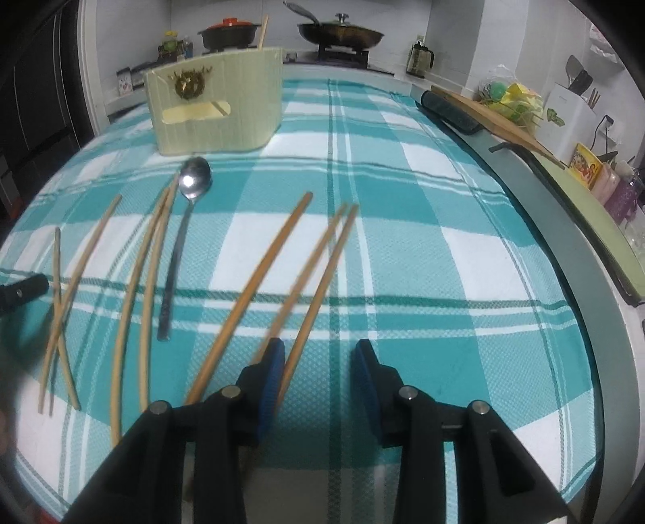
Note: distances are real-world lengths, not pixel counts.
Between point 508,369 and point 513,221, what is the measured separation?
199 millimetres

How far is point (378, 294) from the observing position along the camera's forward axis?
15.2 cm

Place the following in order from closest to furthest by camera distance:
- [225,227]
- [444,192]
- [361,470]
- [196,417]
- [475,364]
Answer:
1. [196,417]
2. [361,470]
3. [475,364]
4. [225,227]
5. [444,192]

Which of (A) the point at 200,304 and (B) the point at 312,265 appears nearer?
(A) the point at 200,304

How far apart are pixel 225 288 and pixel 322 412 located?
0.092m

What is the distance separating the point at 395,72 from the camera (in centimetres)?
67.9

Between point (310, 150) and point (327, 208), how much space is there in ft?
0.364

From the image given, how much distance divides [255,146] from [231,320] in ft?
0.713

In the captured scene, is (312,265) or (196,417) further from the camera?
(312,265)

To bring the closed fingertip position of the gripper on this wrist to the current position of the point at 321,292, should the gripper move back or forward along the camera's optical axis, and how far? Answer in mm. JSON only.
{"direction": "forward", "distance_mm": 21}

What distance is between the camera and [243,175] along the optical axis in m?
0.222

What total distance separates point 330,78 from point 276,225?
61.7cm

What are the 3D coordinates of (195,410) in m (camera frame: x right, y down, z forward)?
(-0.041, 0.044, 0.067)

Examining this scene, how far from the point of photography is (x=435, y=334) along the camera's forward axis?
13.8 centimetres

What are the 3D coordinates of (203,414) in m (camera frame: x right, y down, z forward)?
(-0.034, 0.041, 0.060)

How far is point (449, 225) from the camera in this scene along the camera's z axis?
0.655 feet

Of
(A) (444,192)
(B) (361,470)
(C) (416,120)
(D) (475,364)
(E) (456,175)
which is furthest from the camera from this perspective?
(C) (416,120)

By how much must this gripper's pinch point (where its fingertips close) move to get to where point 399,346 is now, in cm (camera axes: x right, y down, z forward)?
(4.5, 0.2, 0.3)

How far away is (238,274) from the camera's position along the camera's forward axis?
6.05 inches

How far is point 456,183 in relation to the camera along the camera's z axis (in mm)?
252

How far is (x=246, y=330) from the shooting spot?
132mm

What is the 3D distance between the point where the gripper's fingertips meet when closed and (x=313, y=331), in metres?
0.010

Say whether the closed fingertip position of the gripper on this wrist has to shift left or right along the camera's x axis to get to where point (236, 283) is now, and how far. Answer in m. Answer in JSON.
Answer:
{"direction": "left", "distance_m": 0.052}

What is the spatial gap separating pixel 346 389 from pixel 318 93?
586mm

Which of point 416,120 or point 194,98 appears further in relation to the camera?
point 416,120

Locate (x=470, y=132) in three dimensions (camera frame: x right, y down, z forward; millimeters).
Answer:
(256, -248, 306)

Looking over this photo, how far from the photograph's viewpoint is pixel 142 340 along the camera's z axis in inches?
4.54
